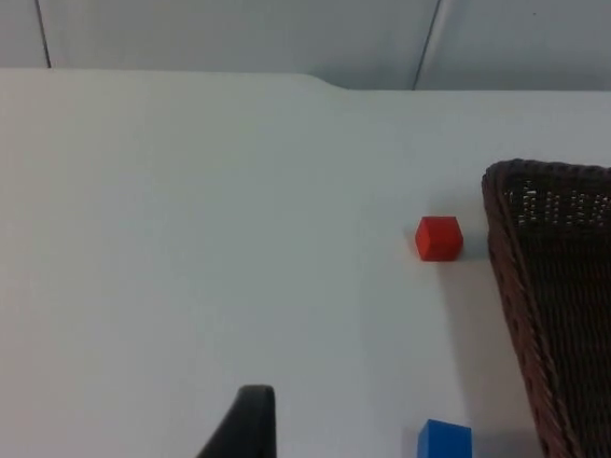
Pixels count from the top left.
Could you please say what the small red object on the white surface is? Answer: A red cube
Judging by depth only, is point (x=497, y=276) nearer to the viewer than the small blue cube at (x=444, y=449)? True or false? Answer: false
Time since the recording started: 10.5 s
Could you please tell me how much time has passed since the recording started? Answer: 10.5 seconds
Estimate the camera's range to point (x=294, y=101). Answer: 694mm
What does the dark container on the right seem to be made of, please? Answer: It seems to be made of a woven, wicker-like material.
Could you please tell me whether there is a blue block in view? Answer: Yes, there is a blue block near the bottom of the photo.
